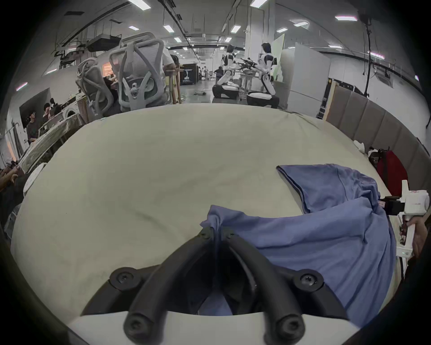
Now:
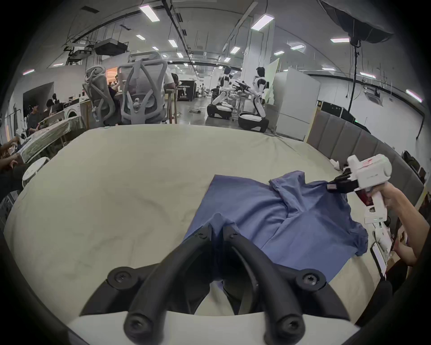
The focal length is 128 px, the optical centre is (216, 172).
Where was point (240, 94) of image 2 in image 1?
[246, 72]
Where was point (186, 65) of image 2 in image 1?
[185, 49]
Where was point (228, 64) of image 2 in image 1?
[230, 44]
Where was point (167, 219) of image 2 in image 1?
[175, 244]
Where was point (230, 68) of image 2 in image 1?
[233, 47]
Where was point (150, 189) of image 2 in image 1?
[147, 193]
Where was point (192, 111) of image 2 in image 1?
[196, 94]
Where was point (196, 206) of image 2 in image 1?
hidden
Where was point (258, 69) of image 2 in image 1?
[264, 45]
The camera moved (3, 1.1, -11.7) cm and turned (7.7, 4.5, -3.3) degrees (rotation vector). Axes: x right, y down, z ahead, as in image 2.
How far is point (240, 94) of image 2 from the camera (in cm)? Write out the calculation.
Same point in image 1: (246, 72)
Lens distortion: too large to triangulate
Depth ≈ 313.6 cm
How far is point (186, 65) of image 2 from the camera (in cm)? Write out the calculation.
Same point in image 1: (185, 49)
Lens distortion: too large to triangulate
Depth ≈ 512.8 cm
